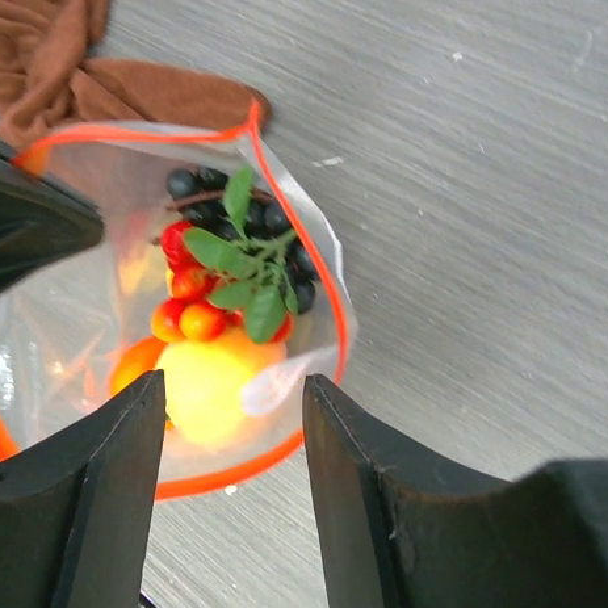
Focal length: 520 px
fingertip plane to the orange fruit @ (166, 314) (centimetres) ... 11
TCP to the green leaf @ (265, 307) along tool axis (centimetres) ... 11
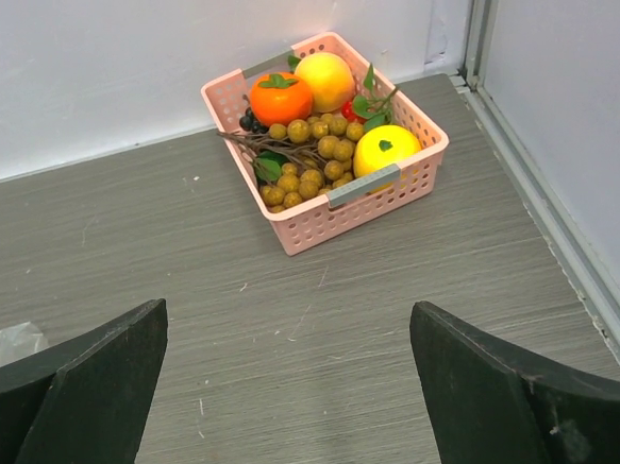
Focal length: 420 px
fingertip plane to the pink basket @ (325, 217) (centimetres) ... 24
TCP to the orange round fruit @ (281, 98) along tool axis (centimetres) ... 40
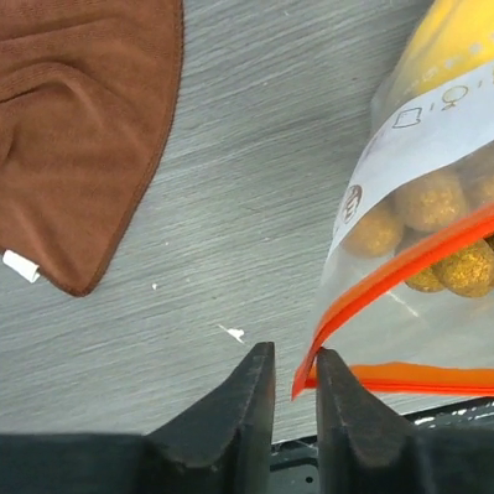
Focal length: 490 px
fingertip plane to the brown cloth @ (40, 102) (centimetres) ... 22
